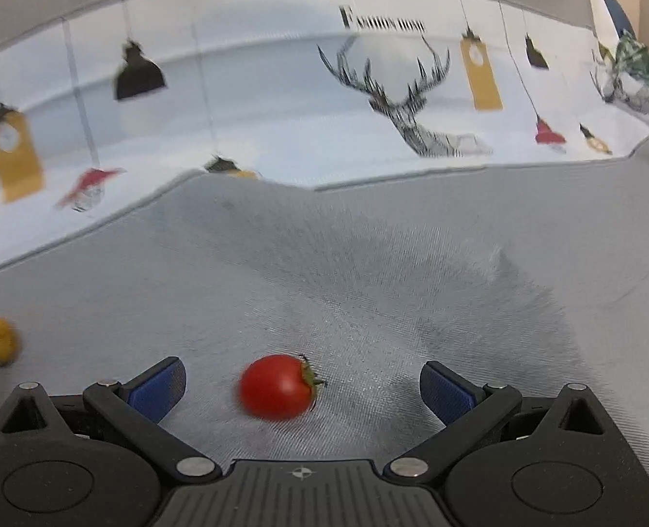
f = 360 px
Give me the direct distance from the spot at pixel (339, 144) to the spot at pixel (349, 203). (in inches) 5.8 inches
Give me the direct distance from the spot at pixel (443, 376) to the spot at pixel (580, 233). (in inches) 9.8 inches
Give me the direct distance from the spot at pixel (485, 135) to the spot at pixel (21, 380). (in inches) 20.6 inches
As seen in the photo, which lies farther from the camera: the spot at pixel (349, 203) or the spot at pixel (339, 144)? The spot at pixel (339, 144)
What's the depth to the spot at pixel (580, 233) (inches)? 10.3 inches
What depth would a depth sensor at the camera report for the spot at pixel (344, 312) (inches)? 7.3 inches
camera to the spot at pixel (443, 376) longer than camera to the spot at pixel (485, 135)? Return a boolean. False
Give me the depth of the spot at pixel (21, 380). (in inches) 5.4 inches
